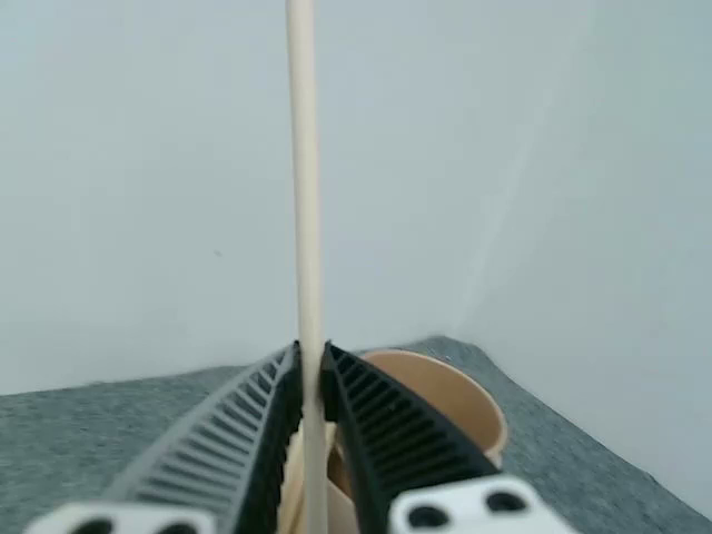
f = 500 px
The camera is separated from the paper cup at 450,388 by 27.1 centimeters.
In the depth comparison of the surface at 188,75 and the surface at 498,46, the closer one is the surface at 188,75.
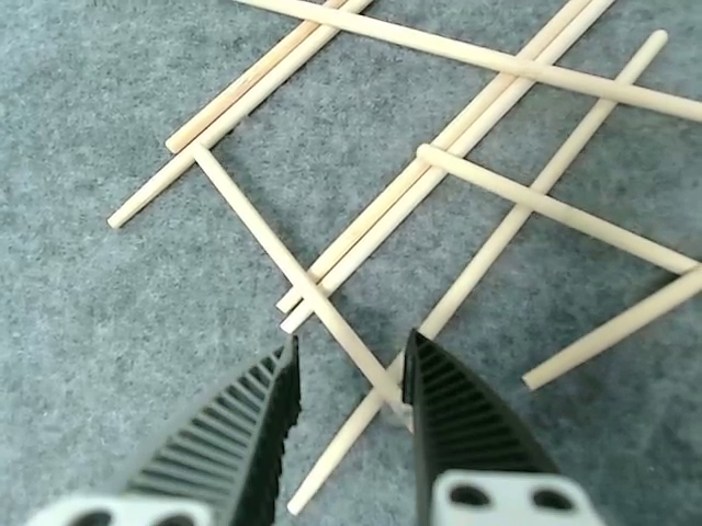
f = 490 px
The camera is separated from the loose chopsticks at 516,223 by 16.0 centimeters.
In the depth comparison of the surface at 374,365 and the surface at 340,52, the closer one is the surface at 374,365.
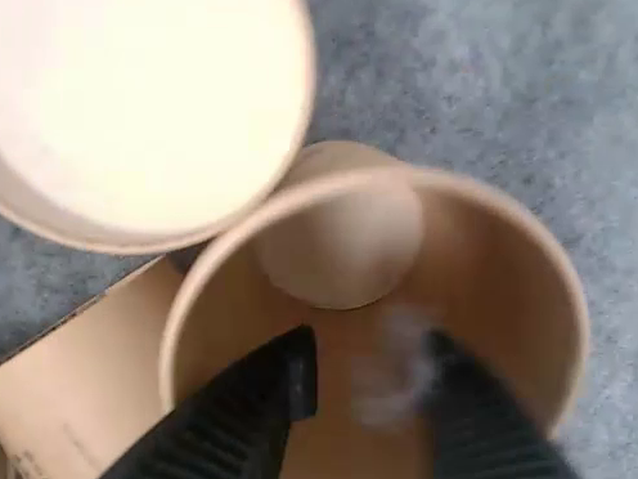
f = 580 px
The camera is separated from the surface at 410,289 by 18.6 centimeters.
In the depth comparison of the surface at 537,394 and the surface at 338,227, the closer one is the surface at 537,394.
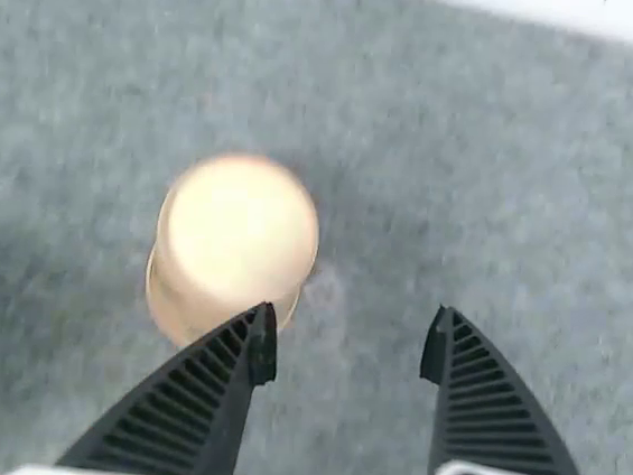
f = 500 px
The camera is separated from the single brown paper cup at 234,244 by 17.5 centimeters.
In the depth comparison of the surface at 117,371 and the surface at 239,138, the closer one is the surface at 117,371.
